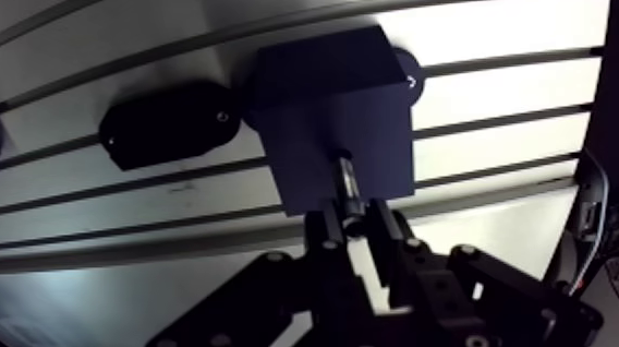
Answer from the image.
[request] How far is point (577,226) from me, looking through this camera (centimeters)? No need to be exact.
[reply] Looks like 35 centimeters.
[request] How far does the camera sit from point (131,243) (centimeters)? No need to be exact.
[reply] I'd say 36 centimeters.
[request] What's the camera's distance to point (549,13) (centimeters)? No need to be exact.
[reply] It's roughly 23 centimeters from the lens.
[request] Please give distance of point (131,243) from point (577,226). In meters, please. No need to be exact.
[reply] My estimate is 0.44 meters.
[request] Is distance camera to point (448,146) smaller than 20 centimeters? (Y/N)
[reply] N
